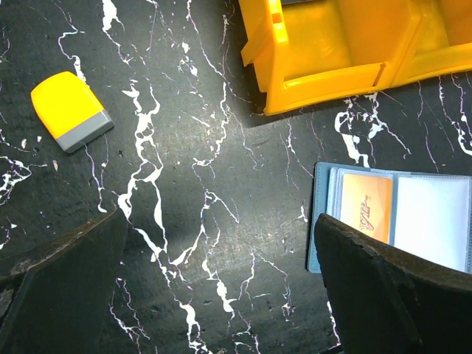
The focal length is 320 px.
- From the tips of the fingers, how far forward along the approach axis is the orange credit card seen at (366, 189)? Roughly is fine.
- It's 10 centimeters.
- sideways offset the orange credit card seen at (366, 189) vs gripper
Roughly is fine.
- 14 centimeters to the right, approximately.
